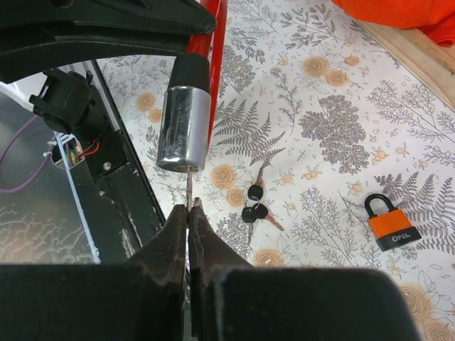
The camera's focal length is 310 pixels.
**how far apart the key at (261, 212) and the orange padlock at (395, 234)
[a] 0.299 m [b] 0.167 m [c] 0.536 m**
b

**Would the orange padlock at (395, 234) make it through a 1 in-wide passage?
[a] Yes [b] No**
b

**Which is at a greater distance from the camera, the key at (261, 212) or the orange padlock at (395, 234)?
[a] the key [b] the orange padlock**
a

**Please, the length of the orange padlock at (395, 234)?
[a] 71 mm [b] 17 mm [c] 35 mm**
a

